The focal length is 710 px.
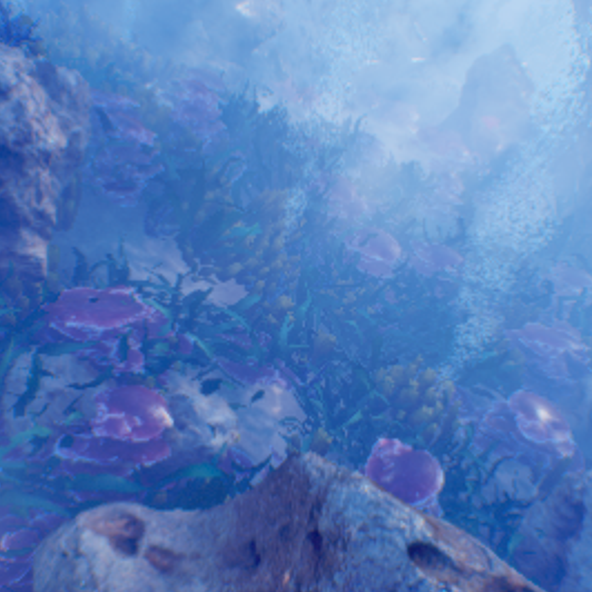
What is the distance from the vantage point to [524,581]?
5.02 meters

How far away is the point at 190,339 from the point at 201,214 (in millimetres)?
1997

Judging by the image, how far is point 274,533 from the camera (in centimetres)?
507

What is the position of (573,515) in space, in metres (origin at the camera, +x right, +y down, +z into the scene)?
(2.99, 2.37, 7.58)

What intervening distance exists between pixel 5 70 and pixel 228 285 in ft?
13.3

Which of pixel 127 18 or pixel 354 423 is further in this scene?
pixel 127 18

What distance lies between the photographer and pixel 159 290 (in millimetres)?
9046

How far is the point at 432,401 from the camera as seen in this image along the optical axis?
922cm

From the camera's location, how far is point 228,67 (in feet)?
60.0

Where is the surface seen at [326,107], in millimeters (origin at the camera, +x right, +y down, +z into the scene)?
(1144, -6962, 26588)

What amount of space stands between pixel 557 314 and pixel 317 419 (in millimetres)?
7205

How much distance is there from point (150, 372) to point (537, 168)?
18748mm

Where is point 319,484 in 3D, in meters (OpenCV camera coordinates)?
(0.17, 1.33, 4.99)

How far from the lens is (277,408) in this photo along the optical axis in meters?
8.87

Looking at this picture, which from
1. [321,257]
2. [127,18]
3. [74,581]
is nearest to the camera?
[74,581]

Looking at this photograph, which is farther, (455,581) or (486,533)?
(486,533)

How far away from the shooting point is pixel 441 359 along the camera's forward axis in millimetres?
10694

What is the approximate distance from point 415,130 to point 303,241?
1827cm

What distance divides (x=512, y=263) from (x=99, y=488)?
10464 millimetres

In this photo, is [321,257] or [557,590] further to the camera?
[321,257]

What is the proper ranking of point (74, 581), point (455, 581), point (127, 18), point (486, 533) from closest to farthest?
point (455, 581), point (74, 581), point (486, 533), point (127, 18)

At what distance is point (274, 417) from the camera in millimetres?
8740

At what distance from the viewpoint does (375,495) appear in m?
4.78
